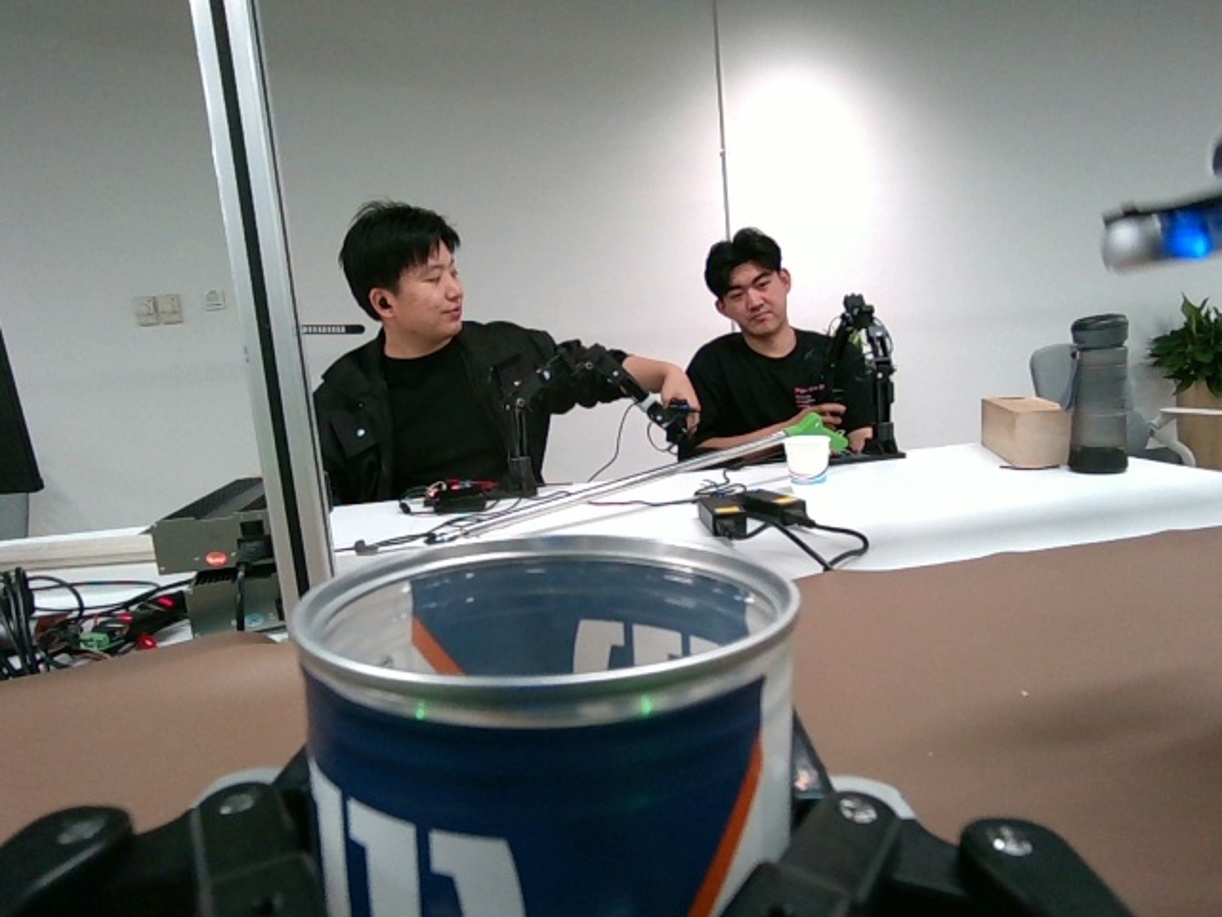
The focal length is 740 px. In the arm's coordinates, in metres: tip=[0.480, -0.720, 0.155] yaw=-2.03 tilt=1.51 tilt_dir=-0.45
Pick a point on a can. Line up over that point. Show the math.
Can: pixel (554, 755)
Going straight down, the gripper lands at: (570, 746)
Error right in the image ≈ 0.005 m (measured parallel to the ground, though from here the point appears left of the landing spot)
Error up in the image ≈ -0.067 m
Image right, in the arm's axes = (cos(yaw), sin(yaw)) = (cos(-2.03), sin(-2.03)) = (-0.443, -0.896)
Image up, in the arm's axes = (-sin(yaw), cos(yaw)) = (0.896, -0.443)
Move = error right * image right + error up * image up = 0.005 * (-0.443, -0.896) + (-0.067) * (0.896, -0.443) = (-0.062, 0.025) m
New position = tip + move = (0.480, -0.720) + (-0.062, 0.025) = (0.418, -0.695) m
Distance to move = sqrt((-0.062)^2 + 0.025^2) = 0.067 m
Lined up before moving (within 0.02 m)? 0.067 >= 0.02, so no
